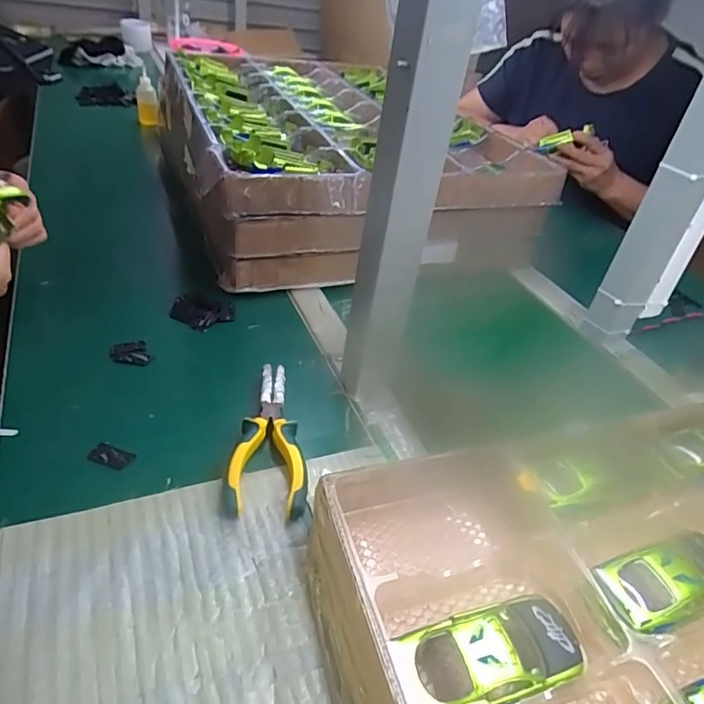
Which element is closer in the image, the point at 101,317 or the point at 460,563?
the point at 460,563

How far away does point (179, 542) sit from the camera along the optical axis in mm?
372

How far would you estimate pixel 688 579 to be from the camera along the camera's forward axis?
0.354m

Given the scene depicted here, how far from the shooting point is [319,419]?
18.91 inches

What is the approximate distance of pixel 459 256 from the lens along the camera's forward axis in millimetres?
718

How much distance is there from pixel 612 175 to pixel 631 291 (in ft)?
1.438

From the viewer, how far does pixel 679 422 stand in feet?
1.600

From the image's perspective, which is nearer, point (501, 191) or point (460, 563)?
point (460, 563)

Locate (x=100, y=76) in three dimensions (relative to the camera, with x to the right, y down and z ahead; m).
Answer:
(-0.684, -0.749, 1.413)

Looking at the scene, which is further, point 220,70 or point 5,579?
point 220,70

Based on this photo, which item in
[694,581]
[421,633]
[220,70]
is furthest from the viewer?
[220,70]

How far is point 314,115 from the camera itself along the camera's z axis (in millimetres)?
767

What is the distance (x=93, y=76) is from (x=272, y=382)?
139.7 centimetres

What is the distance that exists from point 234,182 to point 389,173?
0.671 feet

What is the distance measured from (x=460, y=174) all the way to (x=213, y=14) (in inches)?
67.99

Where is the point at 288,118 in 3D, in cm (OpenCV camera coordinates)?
(-8.7, -32.2, 71.5)

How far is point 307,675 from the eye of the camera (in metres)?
0.316

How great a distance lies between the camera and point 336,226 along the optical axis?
23.53 inches

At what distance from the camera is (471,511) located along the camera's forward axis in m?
0.397

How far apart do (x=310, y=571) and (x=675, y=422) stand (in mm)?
366

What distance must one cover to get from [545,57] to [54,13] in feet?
5.702

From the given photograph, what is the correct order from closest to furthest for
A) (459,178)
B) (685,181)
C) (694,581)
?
(694,581), (685,181), (459,178)

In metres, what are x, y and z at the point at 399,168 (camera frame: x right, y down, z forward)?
(0.034, -0.133, 0.375)
